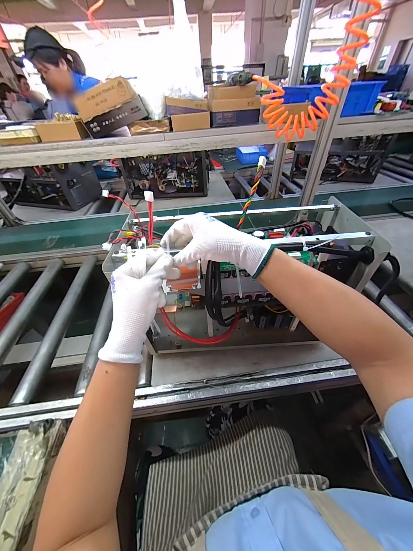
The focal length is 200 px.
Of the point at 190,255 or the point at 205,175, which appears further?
the point at 205,175

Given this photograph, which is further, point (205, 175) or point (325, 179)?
point (325, 179)

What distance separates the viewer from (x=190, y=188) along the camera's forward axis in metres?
1.320

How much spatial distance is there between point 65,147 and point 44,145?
0.219ft

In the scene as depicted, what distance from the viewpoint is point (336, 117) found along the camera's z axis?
666mm

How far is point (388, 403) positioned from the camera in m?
0.209

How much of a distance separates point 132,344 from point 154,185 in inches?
51.37

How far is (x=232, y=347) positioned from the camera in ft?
1.714

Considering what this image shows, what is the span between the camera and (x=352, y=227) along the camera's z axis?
39.0 cm

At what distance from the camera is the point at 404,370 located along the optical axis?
0.661 ft

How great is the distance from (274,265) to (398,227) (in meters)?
1.025

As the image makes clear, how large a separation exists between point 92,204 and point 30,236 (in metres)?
0.420

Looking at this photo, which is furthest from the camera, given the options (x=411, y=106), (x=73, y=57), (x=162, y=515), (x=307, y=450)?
(x=73, y=57)

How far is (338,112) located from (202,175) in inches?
29.06

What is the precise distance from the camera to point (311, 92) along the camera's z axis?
2.130 feet

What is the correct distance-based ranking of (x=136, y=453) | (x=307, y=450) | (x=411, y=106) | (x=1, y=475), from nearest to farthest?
(x=1, y=475)
(x=411, y=106)
(x=136, y=453)
(x=307, y=450)

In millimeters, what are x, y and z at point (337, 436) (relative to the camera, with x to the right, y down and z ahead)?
(629, 775, 954)

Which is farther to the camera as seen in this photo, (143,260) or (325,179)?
(325,179)

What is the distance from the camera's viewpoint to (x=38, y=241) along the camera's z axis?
106.5 cm

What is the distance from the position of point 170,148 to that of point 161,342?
654 mm

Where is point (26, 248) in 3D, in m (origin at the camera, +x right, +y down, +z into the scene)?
(-0.947, -0.141, 1.048)

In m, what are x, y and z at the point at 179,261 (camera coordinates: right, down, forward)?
(-0.042, -0.022, 0.309)

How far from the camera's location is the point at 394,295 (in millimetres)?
742
